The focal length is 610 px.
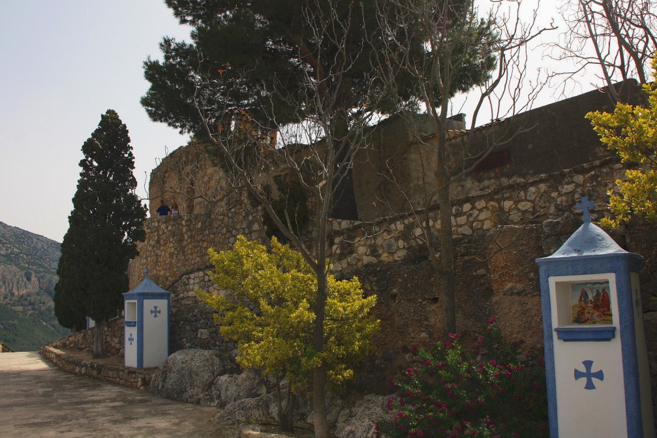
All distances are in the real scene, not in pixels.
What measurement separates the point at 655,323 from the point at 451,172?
313 centimetres

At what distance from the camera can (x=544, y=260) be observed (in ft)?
19.9

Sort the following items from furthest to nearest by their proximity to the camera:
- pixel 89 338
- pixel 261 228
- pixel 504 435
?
1. pixel 89 338
2. pixel 261 228
3. pixel 504 435

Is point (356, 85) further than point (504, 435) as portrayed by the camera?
Yes

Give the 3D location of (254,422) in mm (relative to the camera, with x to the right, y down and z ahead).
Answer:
(-1103, 3018, 9017)

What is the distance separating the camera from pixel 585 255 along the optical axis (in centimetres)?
584

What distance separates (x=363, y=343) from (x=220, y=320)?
217 centimetres

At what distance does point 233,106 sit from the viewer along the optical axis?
13235 millimetres

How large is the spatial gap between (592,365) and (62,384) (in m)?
11.5

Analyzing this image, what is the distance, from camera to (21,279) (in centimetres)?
5236

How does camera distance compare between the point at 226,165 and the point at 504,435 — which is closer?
the point at 504,435

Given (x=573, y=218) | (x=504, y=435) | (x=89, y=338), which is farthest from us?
(x=89, y=338)

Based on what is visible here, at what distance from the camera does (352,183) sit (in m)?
15.2

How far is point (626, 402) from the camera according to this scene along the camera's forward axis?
17.9 ft

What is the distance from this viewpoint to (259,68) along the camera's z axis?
12302 millimetres

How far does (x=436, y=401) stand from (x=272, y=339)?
2337 millimetres

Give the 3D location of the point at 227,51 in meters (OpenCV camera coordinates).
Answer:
(-2.02, -3.35, 12.15)

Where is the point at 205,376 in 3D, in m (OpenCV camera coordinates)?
(-2.26, 2.89, 11.13)

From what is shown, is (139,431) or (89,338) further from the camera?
(89,338)

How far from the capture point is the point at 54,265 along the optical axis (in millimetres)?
58644

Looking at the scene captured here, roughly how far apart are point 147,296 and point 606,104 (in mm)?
10278

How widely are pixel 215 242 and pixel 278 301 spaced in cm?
766

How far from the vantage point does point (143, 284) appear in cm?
1398
